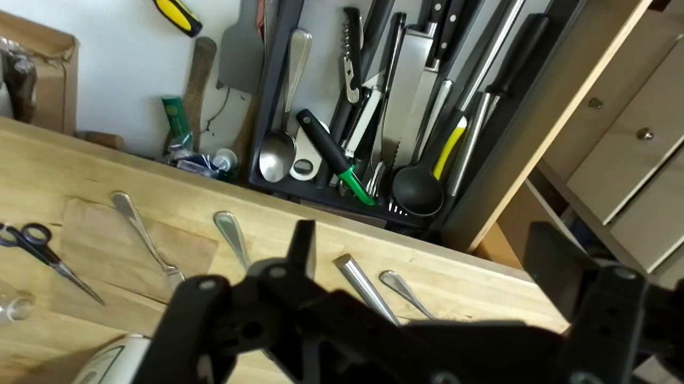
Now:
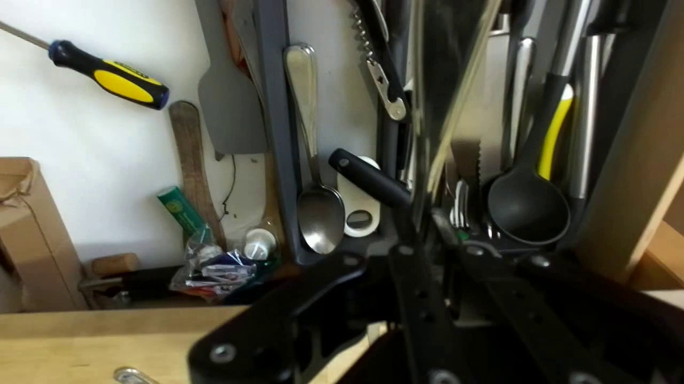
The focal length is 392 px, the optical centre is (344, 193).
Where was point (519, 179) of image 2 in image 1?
[418, 173]
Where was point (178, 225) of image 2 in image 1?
[167, 126]
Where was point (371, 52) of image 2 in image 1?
[348, 52]
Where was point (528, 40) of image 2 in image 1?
[449, 82]
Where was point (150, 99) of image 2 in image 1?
[189, 28]
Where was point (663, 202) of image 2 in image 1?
[497, 211]
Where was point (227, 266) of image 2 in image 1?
[198, 165]
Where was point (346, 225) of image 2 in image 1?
[292, 168]
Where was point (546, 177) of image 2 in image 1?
[437, 177]
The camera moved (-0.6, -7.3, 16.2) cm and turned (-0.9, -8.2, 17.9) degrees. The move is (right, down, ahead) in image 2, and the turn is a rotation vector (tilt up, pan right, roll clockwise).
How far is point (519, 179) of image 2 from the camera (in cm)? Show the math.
In image 1: (418, 173)
Lens distortion: small
Without the rotation = (418, 173) rotated by (0.9, 8.2, -17.9) degrees = (466, 135)
Parallax in x = 466 - 519 = -53 px
Pixels from centre = 466 - 344 = 122 px
Depth = (focal length * move right - pixels from centre * move ahead) / parallax = (392 * (-0.6) - 122 * 16.2) / (-53) = (-235.2 - 1976.4) / (-53) = -2211.6 / (-53) = 41.7 cm
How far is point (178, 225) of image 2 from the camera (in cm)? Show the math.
In image 1: (167, 126)
Lens distortion: small
Without the rotation = (167, 126) rotated by (0.9, 8.2, -17.9) degrees = (218, 170)
Parallax in y = 170 - 225 = -55 px
Pixels from centre = 170 - 193 = -23 px
Depth = (focal length * move down - pixels from centre * move ahead) / parallax = (392 * (-7.3) - (-23) * 16.2) / (-55) = (-2861.6 - (-372.6)) / (-55) = -2489 / (-55) = 45.3 cm
